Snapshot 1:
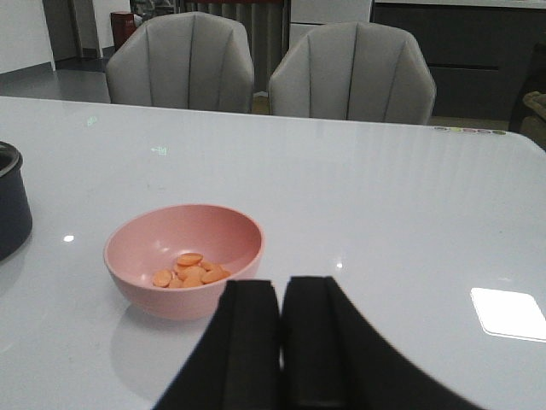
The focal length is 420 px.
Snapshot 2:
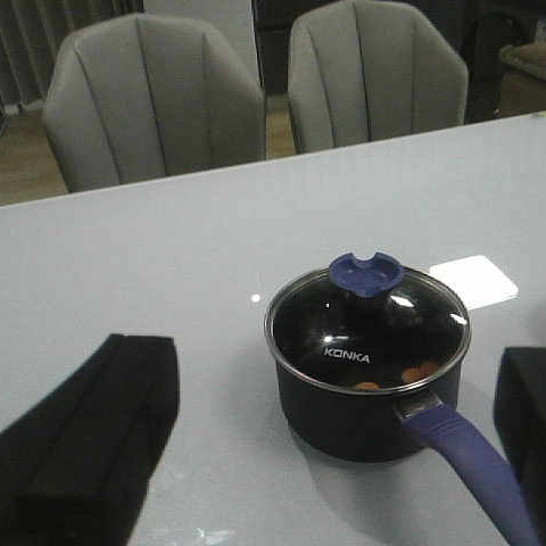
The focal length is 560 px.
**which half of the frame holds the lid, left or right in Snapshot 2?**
right

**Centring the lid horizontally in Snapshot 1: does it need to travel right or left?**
right

